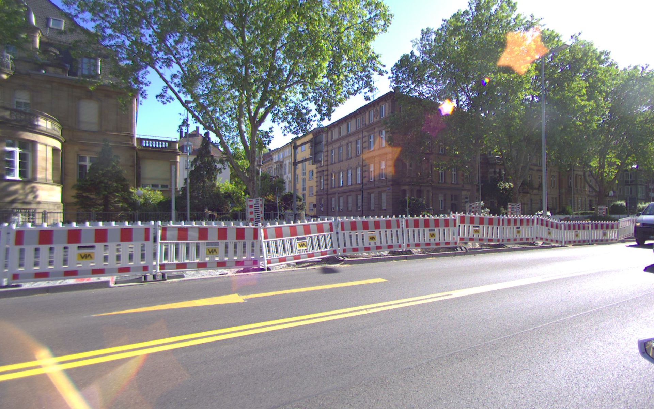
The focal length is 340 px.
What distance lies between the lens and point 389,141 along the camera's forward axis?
33.9m

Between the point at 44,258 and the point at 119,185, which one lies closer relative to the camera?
the point at 44,258

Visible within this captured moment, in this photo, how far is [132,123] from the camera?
26.9 metres

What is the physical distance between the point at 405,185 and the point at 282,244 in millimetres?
23132

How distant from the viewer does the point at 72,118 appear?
2461 centimetres

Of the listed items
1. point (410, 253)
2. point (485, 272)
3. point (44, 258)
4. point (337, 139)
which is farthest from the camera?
point (337, 139)

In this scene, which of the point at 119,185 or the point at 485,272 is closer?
the point at 485,272

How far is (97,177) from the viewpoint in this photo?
2013 centimetres

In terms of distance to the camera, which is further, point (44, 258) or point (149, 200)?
point (149, 200)

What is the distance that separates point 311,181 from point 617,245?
48.1 m

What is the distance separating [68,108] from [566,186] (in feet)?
233

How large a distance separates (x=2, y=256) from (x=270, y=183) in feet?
62.5

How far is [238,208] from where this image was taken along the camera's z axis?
2812cm

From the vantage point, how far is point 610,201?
64184mm

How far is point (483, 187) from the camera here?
158 ft

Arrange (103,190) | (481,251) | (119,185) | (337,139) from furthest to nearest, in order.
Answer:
(337,139) > (119,185) > (103,190) > (481,251)

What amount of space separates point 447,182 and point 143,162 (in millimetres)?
36106

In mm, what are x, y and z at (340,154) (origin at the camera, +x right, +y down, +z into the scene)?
(1625, -7416, 49477)

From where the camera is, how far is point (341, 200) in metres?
49.2

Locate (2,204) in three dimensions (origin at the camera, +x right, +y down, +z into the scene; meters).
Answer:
(-18.76, -0.14, 19.23)

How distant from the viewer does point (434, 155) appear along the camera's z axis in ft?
145

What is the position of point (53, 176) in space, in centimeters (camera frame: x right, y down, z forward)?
(-1931, -202, 2346)

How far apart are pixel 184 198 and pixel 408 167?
96.9ft
